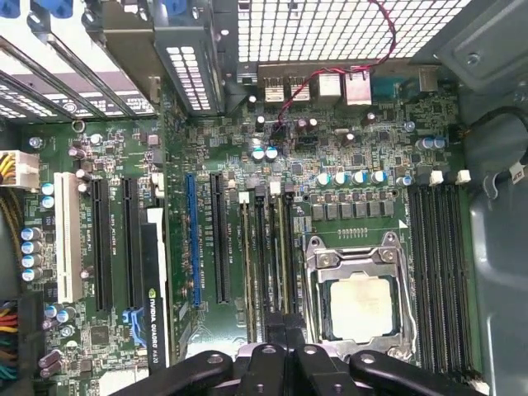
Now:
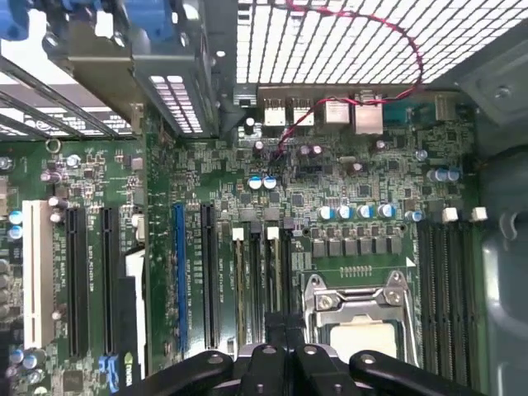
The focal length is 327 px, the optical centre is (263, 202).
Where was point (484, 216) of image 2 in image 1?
[468, 178]
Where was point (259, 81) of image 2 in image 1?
[259, 59]
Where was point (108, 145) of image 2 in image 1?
[126, 125]
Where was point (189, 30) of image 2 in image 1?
[199, 6]
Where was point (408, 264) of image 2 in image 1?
[401, 226]
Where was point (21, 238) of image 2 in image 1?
[52, 207]
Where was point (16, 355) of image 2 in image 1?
[50, 311]
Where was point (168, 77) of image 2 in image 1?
[182, 49]
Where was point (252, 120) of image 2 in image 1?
[254, 97]
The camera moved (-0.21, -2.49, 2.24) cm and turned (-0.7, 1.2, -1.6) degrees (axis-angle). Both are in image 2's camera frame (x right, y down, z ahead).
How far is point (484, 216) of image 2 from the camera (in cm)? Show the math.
In image 1: (468, 178)
Lens distortion: small
With the camera's turn undone = (468, 178) rotated by (0.7, -1.2, 1.6) degrees = (459, 180)
Parallax in y = 180 - 216 = -36 px
Pixels from centre = 180 - 202 = -22 px
Depth = (focal length * move down - pixels from centre * move ahead) / parallax = (327 * (-2.49) - (-22) * 2.24) / (-36) = (-814.23 - (-49.28)) / (-36) = -764.95 / (-36) = 21.2 cm
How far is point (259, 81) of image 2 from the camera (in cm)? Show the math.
In image 1: (259, 59)
Lens distortion: small
With the camera's turn undone = (259, 59) rotated by (0.7, -1.2, 1.6) degrees = (256, 54)
Parallax in y = 54 - 81 = -27 px
Pixels from centre = 54 - 202 = -148 px
Depth = (focal length * move down - pixels from centre * move ahead) / parallax = (327 * (-2.49) - (-148) * 2.24) / (-27) = (-814.23 - (-331.52)) / (-27) = -482.71 / (-27) = 17.9 cm
